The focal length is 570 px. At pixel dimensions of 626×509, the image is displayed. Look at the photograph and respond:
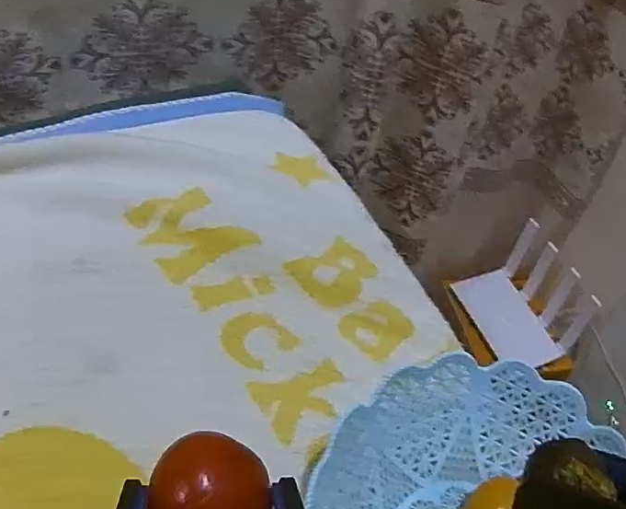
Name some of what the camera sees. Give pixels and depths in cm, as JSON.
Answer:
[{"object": "basket", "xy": [453, 425], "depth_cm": 31.5}, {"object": "red tomato", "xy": [207, 495], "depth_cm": 10.4}, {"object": "yellow cartoon towel", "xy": [30, 333], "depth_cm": 33.0}]

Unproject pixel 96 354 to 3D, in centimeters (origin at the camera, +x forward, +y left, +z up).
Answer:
(32.8, 13.4, -6.1)

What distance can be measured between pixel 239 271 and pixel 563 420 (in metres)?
0.236

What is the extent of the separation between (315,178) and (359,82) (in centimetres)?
15.2

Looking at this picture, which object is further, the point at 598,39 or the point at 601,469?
the point at 598,39

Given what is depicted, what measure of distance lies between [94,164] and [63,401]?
0.218 meters

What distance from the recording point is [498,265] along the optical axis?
45.01 inches

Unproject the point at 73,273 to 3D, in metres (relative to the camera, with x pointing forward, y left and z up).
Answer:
(0.367, 0.165, -0.010)

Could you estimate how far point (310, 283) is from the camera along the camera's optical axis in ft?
1.284

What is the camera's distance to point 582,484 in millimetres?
149

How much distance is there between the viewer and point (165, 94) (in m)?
0.588

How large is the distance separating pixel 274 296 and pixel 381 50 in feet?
0.962

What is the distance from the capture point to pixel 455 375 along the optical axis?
309 millimetres

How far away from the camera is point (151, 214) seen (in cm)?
40.6

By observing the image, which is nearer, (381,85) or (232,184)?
(232,184)

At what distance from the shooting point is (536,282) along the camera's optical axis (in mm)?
1050

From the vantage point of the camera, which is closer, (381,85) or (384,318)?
(384,318)

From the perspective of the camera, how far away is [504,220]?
1065mm
